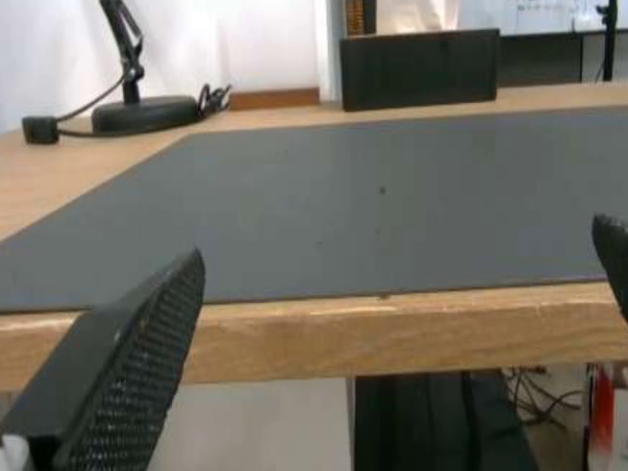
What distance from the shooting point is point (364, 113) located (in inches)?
26.12

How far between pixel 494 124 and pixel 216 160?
0.981 feet

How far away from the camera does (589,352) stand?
19.5 centimetres

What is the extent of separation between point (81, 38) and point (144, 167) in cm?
50.4

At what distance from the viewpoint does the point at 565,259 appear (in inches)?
8.46

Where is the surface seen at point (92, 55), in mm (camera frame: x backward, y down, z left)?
(-864, -241, 390)

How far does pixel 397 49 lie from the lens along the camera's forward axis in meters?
0.659

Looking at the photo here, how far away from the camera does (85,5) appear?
0.840 m

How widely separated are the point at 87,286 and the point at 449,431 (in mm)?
1051

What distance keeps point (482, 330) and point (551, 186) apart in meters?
0.149

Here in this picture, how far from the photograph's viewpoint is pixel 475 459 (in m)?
1.073

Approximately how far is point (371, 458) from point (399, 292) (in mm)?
991

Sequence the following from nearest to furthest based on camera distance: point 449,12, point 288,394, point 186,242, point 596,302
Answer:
point 596,302 < point 186,242 < point 449,12 < point 288,394

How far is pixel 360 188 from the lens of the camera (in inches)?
13.45

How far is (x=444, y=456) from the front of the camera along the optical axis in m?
1.092

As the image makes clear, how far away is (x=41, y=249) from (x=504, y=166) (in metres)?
0.320

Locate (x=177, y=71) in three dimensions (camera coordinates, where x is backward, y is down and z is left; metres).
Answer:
(-0.861, -0.221, 0.242)

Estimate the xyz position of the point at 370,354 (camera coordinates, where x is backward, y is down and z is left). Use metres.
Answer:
(-0.205, 0.038, -0.025)

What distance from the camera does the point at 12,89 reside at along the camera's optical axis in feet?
2.928

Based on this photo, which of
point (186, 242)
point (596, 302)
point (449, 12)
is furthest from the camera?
point (449, 12)

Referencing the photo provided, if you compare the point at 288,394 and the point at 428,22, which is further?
the point at 288,394

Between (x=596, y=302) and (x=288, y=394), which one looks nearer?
(x=596, y=302)

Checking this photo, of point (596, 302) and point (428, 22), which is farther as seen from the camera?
point (428, 22)
